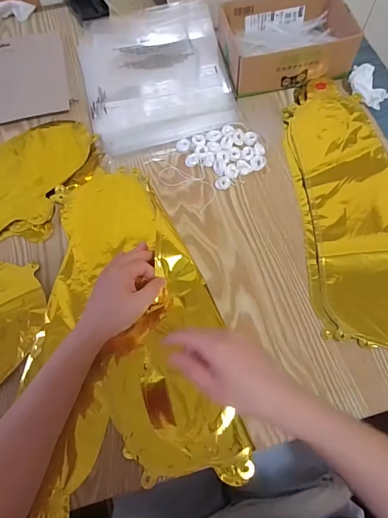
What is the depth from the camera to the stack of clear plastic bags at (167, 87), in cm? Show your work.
Opposite edges: (85, 93), (222, 60)
Real size across the line of sight: about 22.3 cm
Size in the image = sqrt((222 - 85)^2 + (93 - 60)^2) = 141 px
Focal length: about 360 px
Depth = focal length * real size / size in the image = 360 * 22.3 / 141 = 56.9 cm
